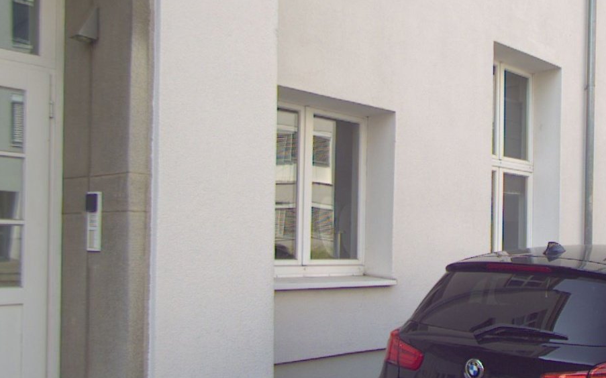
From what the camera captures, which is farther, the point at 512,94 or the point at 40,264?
the point at 512,94

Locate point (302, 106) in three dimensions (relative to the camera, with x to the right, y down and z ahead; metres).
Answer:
(0.02, -0.67, 5.85)

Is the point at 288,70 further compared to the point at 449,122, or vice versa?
the point at 449,122

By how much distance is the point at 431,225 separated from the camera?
6.19 meters

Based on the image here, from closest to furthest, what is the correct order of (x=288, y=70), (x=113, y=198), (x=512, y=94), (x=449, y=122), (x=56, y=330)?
(x=113, y=198) < (x=56, y=330) < (x=288, y=70) < (x=449, y=122) < (x=512, y=94)

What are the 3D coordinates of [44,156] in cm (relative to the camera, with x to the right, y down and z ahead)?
(-154, -18, 446)

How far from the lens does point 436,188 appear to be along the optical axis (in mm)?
6262

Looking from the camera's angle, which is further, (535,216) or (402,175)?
(535,216)

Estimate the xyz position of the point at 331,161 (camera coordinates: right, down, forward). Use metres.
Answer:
(0.35, -0.31, 7.69)

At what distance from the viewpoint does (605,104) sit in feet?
27.5

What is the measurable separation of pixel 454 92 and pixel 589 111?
2793 millimetres

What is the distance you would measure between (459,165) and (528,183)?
180cm

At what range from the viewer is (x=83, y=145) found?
13.7 feet

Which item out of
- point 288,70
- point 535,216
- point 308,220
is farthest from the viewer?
point 535,216

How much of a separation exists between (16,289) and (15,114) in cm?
100

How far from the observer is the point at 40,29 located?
14.9ft

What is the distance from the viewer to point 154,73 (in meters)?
3.97

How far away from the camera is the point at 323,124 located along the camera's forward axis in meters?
7.03

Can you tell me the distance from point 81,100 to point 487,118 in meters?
4.67

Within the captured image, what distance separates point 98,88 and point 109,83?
0.26 feet

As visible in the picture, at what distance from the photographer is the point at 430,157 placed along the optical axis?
6.20m

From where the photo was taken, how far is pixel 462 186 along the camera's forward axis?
6489 millimetres

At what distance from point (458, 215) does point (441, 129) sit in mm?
851
